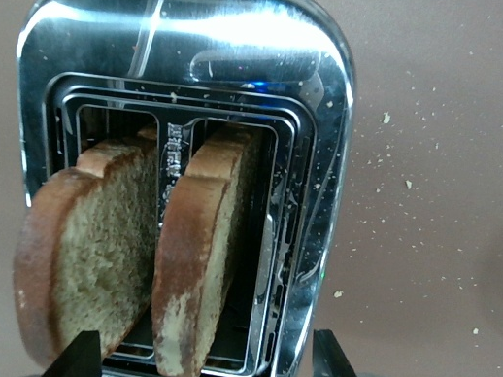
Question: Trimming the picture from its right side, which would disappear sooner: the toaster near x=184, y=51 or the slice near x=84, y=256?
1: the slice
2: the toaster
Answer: 2

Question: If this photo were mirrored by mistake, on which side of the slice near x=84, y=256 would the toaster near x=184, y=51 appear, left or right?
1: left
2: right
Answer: 1

